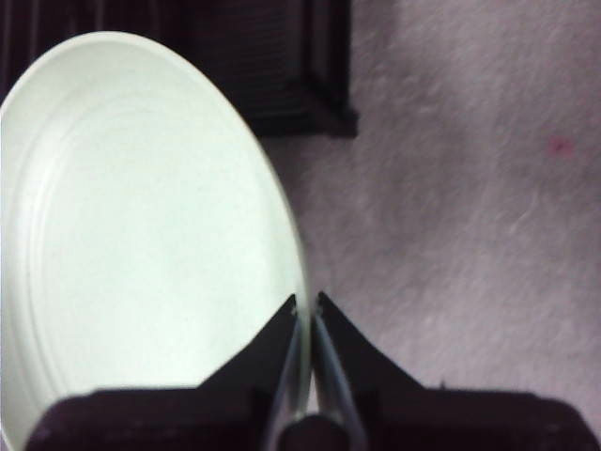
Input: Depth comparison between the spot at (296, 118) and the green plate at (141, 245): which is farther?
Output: spot at (296, 118)
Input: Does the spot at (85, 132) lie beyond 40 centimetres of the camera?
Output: No
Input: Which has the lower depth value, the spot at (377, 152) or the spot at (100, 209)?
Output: spot at (100, 209)
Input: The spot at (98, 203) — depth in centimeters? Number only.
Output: 18.7
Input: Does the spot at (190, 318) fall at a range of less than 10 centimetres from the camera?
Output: No
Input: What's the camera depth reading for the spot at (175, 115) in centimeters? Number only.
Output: 15.6
